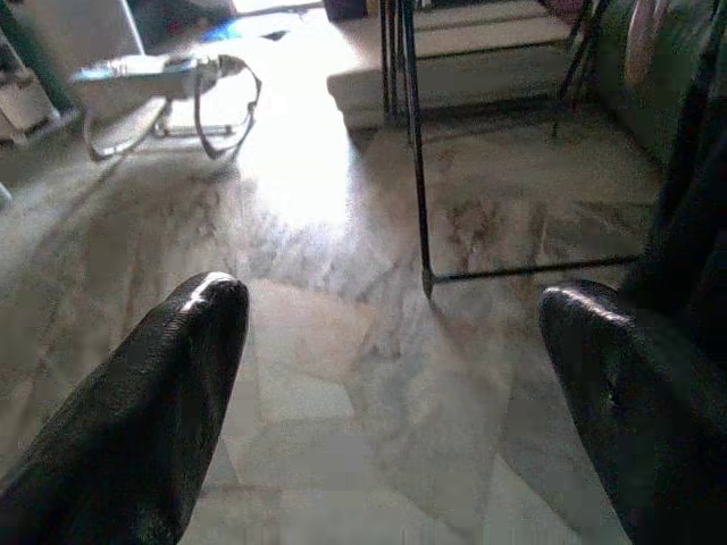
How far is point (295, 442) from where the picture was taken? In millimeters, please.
approximately 802 millimeters
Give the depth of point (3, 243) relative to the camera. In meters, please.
approximately 1.310 meters
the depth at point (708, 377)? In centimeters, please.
approximately 6.1 centimeters
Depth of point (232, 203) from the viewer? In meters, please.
approximately 1.333 meters
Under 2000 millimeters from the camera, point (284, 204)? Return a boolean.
true
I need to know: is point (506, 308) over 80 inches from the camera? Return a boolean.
false
